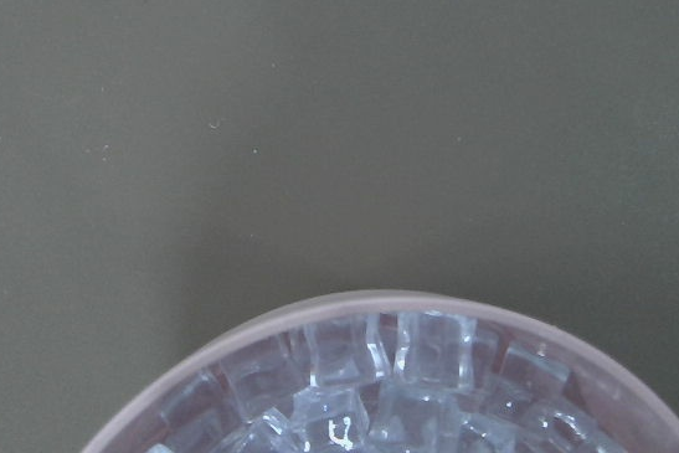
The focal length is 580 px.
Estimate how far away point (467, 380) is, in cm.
18.7
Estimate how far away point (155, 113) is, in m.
0.231
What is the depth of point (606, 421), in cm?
18.4
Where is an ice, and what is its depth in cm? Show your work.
Pixel: (330, 416)
Edge pixels: (291, 420), (368, 420)
Size in pixels = 368 - 291 = 77 px
Actual size ≈ 2.5 cm
Distance from the camera = focal length · actual size / size in pixels = 580 · 2.5 / 77 = 18.8 cm
